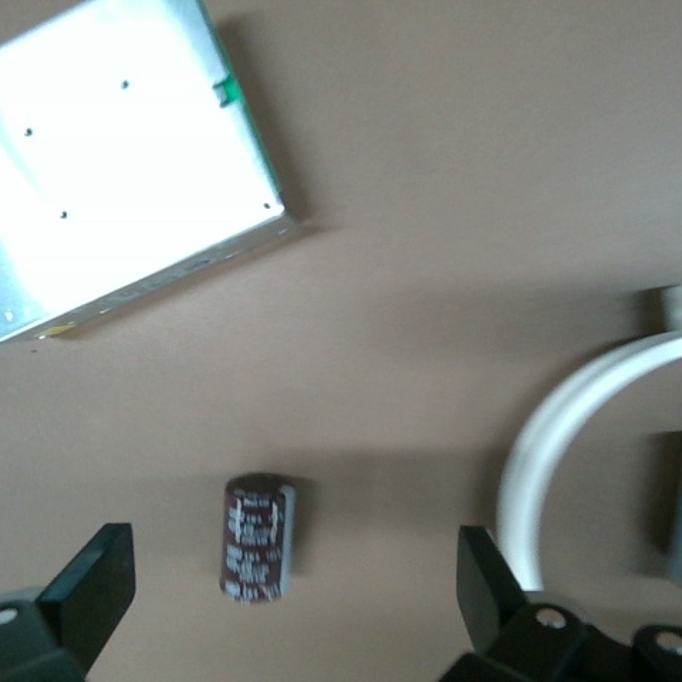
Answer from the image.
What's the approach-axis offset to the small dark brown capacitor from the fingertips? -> 6.0cm
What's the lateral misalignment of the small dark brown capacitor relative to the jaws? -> 1.9cm left
